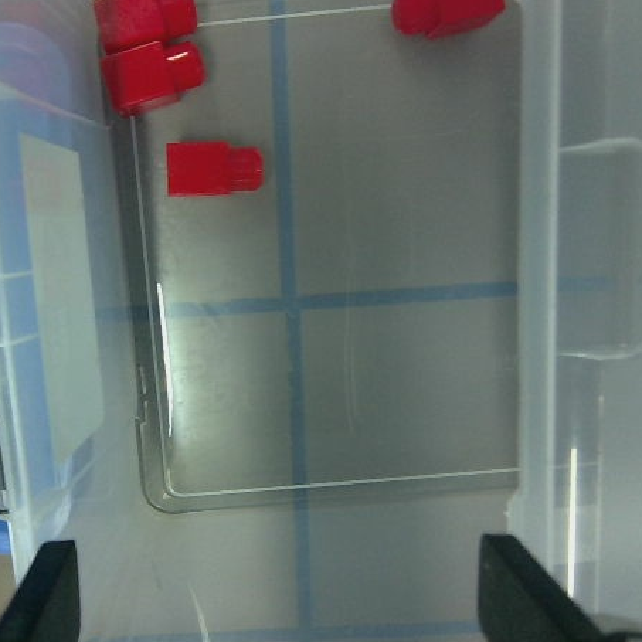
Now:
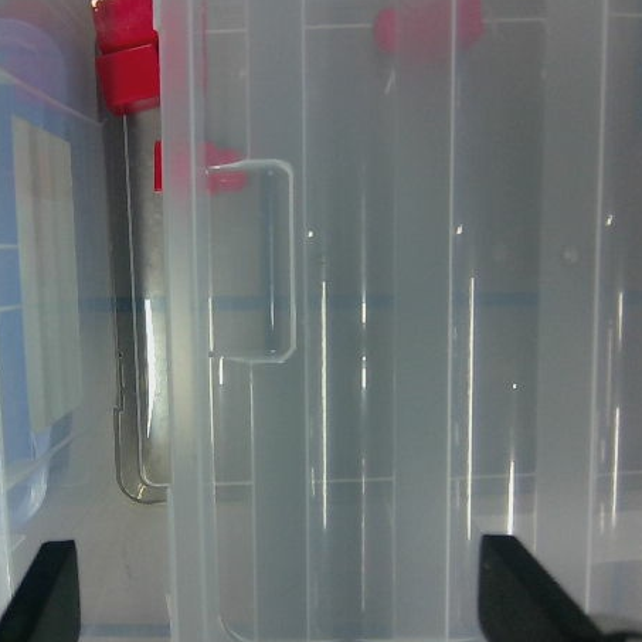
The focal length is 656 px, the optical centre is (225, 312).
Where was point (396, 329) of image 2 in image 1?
[424, 325]
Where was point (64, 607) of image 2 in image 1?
on the gripper
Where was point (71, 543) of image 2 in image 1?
on the gripper
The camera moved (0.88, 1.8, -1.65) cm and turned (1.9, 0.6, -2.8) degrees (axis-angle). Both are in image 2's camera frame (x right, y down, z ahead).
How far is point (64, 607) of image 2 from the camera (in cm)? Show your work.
Same point in image 1: it moves with the camera, so can't triangulate
Depth: about 13.4 cm
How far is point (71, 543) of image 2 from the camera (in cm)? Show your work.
Same point in image 1: it moves with the camera, so can't triangulate
Depth: about 14.2 cm
